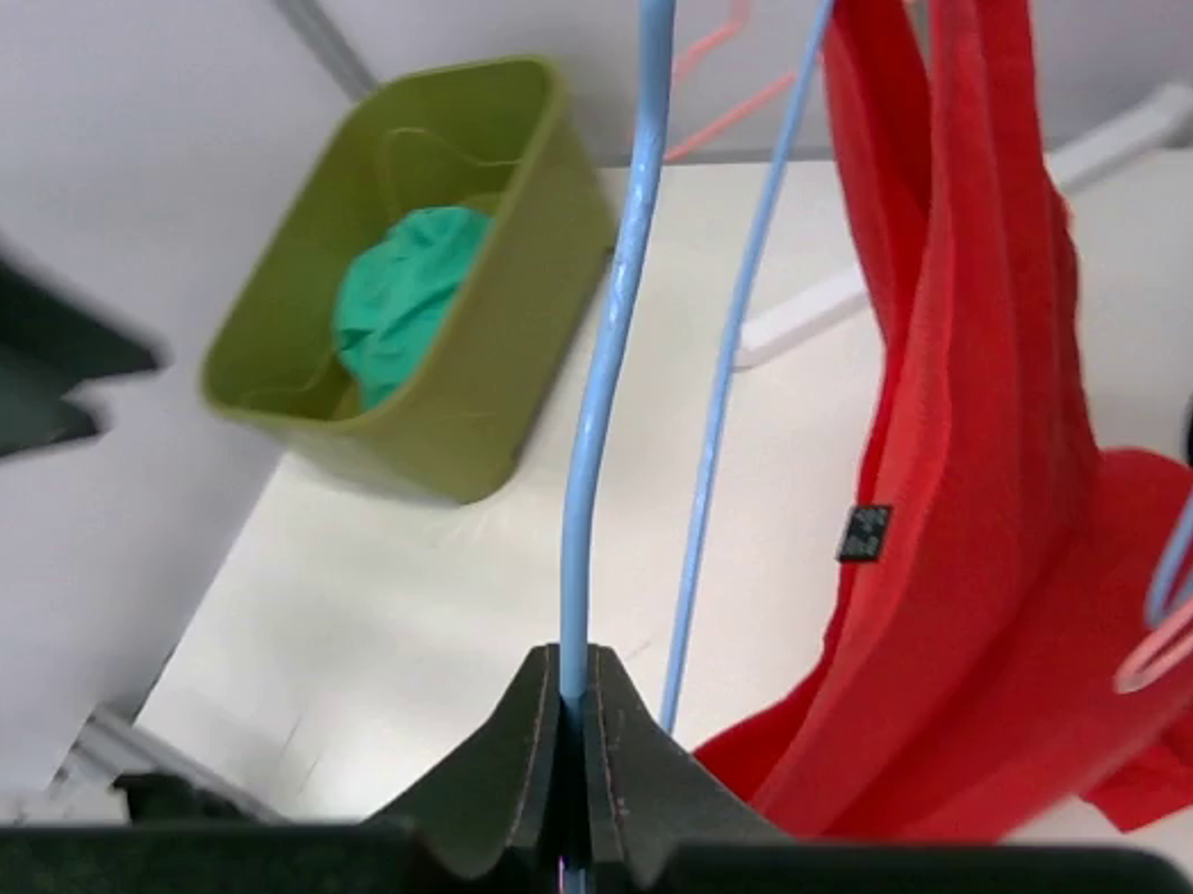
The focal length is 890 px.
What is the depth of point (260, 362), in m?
0.83
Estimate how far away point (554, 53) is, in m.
0.85
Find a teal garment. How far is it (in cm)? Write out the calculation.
Pixel: (399, 290)
Endpoints: (352, 377), (440, 207)
Size in the image = √((440 − 352)² + (377 − 207)²) = 191 px
Real size ≈ 17.7 cm
Depth = focal length × real size ÷ size in the image = 890 × 17.7 ÷ 191 = 82.5 cm
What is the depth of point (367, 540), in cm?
84.3
